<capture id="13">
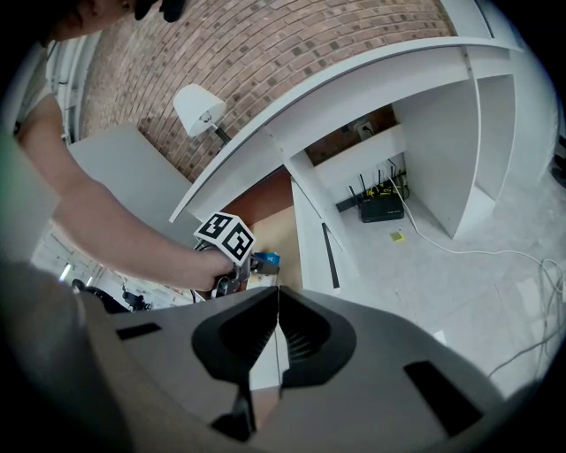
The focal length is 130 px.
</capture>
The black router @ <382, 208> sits 68 centimetres from the camera.
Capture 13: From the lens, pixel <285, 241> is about 37 centimetres away.
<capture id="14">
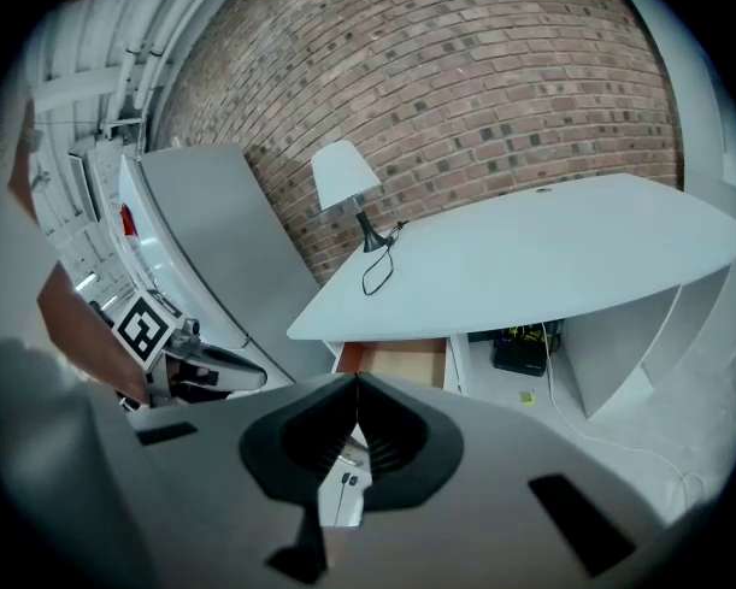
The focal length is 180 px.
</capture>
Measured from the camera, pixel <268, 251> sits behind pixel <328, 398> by 70 centimetres.
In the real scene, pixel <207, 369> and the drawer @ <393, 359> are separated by 44 centimetres, point to point.
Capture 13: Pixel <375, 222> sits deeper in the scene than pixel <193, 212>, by 34 centimetres.
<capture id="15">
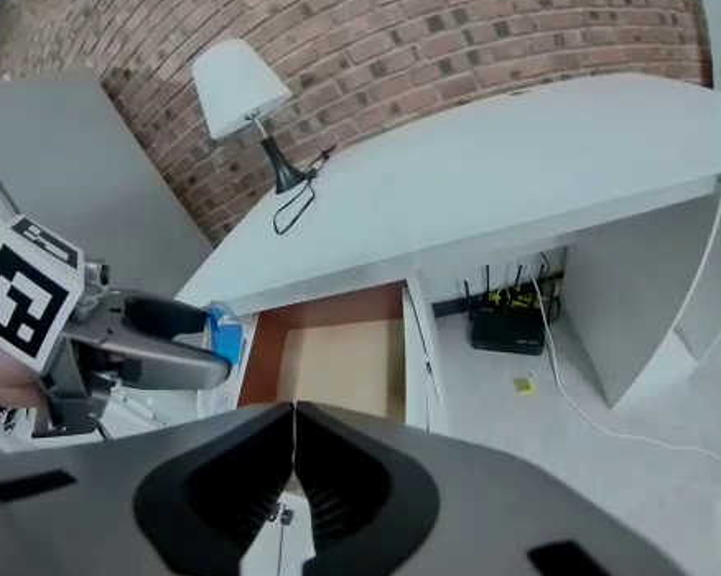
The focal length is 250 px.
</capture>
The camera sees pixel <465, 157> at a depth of 31 centimetres.
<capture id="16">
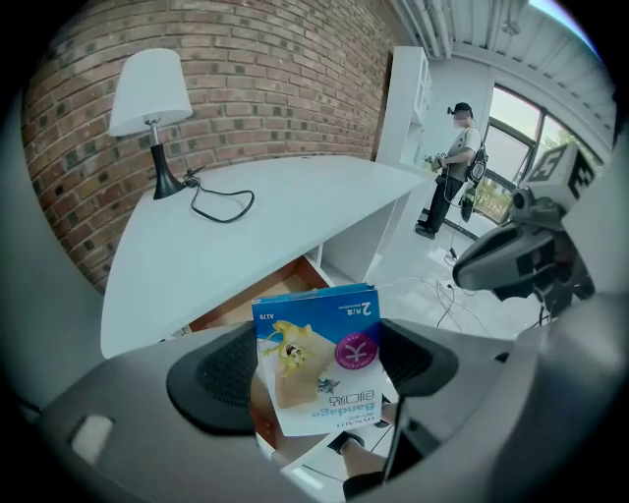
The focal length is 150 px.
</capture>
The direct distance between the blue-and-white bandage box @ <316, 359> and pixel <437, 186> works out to 198 centimetres.
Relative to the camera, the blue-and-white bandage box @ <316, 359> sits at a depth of 8 centimetres.
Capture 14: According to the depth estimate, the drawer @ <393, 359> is 51 centimetres from the camera.
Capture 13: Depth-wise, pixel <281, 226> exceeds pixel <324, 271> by 16 centimetres.
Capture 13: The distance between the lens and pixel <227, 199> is 33 centimetres.
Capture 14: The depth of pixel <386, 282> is 40 centimetres.
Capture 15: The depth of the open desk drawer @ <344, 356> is 46 centimetres.
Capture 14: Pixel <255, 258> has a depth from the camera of 71 centimetres.
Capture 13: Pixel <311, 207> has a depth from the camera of 32 centimetres.
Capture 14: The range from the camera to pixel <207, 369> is 16 centimetres.
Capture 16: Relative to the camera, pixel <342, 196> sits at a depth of 30 centimetres.
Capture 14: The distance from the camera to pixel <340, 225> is 84 centimetres.
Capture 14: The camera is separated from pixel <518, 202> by 43 centimetres.
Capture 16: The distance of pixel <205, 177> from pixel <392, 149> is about 151 centimetres.
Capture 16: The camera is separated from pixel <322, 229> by 20 centimetres.
